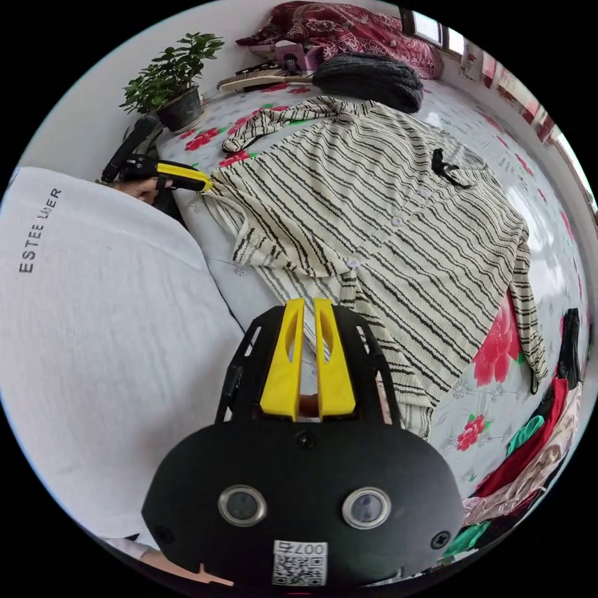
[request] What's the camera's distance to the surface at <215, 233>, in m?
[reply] 0.293 meters
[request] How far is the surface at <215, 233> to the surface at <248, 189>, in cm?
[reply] 10.9 centimeters
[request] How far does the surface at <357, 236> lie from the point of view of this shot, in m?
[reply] 0.252 meters
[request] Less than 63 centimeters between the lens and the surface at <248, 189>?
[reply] Yes
